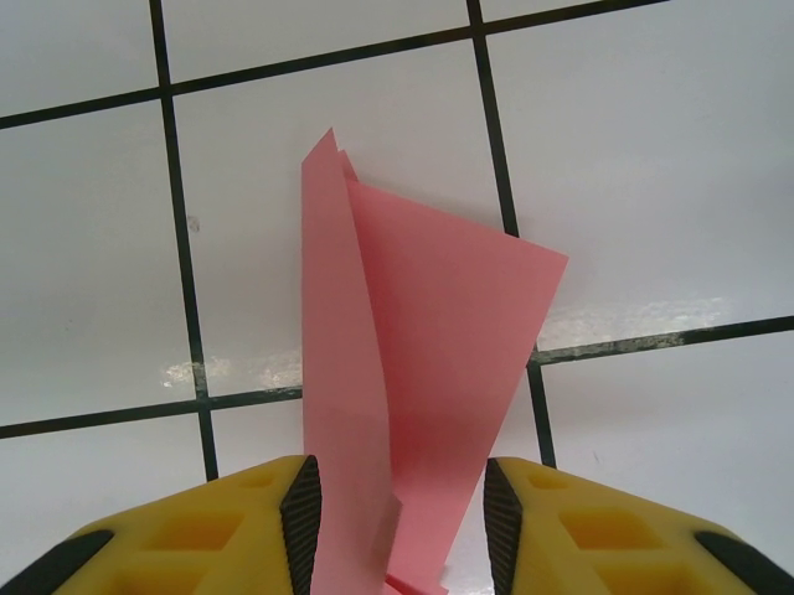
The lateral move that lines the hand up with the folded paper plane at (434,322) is 1 centimetre to the right.
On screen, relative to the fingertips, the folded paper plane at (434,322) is higher.
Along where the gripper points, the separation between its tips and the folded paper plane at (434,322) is 6 centimetres.
